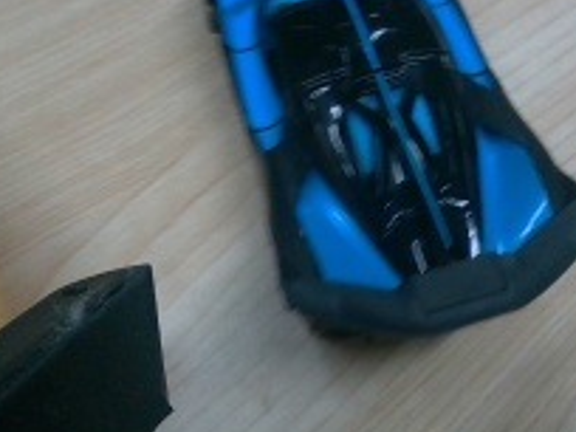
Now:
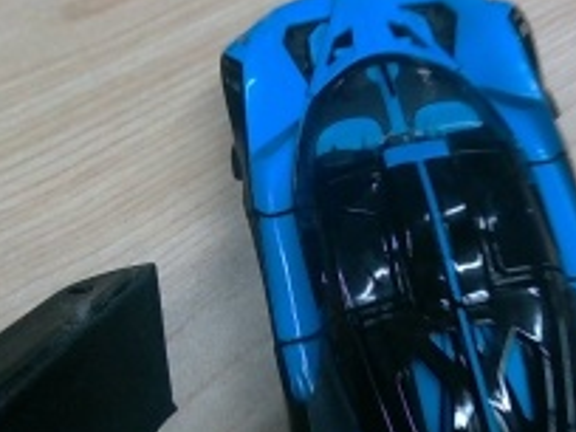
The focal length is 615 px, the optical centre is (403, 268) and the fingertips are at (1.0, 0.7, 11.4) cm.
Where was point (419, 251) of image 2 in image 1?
[347, 45]
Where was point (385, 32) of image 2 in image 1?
out of view
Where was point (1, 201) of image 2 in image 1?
[25, 87]
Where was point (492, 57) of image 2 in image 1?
out of view
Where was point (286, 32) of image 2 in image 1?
out of view
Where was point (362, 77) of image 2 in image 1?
out of view
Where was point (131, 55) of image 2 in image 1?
out of view
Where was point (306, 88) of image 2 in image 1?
out of view
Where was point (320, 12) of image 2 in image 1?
out of view
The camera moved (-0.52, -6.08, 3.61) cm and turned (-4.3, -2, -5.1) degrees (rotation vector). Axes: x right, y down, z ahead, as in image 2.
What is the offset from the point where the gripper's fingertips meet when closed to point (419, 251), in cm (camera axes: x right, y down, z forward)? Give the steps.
In image 1: (347, 45)
Lens distortion: small
Without the rotation = (347, 45) rotated by (4.3, 2, 5.1) degrees = (390, -12)
Parallax in y = -12 − 251 = -263 px
Pixels from centre = -12 − 268 = -280 px
Depth = (focal length × move down − pixels from centre × move ahead) ÷ parallax = (615 × (-6.08) − (-280) × 3.61) ÷ (-263) = (-3739.2 − (-1010.8)) ÷ (-263) = -2728.4 ÷ (-263) = 10.4 cm
Right of the camera = (x − centre x) × depth ÷ focal length = (419 − 403) × 10.4 ÷ 615 = 0.3 cm
Down from the camera = (y − centre y) × depth ÷ focal length = (251 − 268) × 10.4 ÷ 615 = -0.3 cm
From the fingertips = (right, down, depth) − fingertips = (0.3, -0.3, 10.4) − (1.0, 0.7, 11.4) = (-0.7, -1.0, -1.0) cm
Between the fingers? maybe
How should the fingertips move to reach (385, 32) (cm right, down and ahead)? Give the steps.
In image 1: out of view, so can't triangulate
Depth by eye ≈ 12.9 cm
Right of the camera = (x − centre x) × depth ÷ focal length = (385 − 403) × 12.9 ÷ 615 = -0.4 cm
Down from the camera = (y − centre y) × depth ÷ focal length = (32 − 268) × 12.9 ÷ 615 = -5.0 cm
From the fingertips = (right, down, depth) − fingertips = (-0.4, -5.0, 12.9) − (1.0, 0.7, 11.4) = (-1.4, -5.7, 1.5) cm
Between the fingers? no
